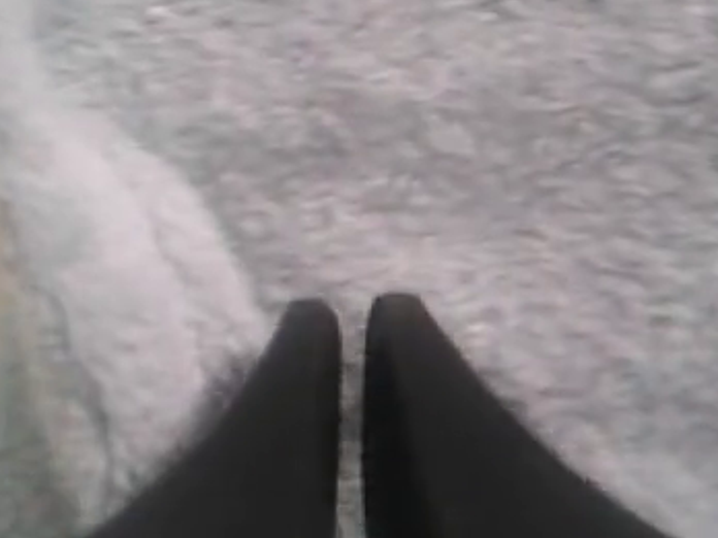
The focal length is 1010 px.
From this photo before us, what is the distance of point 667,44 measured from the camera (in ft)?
0.426

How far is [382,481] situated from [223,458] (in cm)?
2.3

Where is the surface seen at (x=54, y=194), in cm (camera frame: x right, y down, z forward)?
(-4.2, -1.0, 14.0)

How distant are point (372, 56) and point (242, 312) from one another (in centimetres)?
3.9

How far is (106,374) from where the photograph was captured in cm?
13.5

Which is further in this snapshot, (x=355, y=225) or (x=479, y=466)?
(x=355, y=225)

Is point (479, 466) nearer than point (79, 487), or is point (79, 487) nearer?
point (479, 466)

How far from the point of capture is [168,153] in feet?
0.473

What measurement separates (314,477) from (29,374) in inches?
2.96

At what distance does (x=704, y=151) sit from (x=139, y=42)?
0.263 ft

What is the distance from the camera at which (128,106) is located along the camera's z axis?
14.6cm

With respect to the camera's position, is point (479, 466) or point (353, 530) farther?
point (353, 530)

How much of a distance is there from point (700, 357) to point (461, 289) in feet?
0.099

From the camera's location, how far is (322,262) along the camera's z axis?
13.8cm

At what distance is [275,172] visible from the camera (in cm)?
14.0

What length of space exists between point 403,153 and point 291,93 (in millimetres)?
18

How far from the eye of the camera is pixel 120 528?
2.78 inches

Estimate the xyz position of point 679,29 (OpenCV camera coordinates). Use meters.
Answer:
(0.042, -0.031, 0.130)

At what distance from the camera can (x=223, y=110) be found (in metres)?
0.141

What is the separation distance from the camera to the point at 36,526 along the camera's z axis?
0.141m

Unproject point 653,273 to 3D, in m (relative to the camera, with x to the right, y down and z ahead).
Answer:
(0.037, 0.000, 0.128)
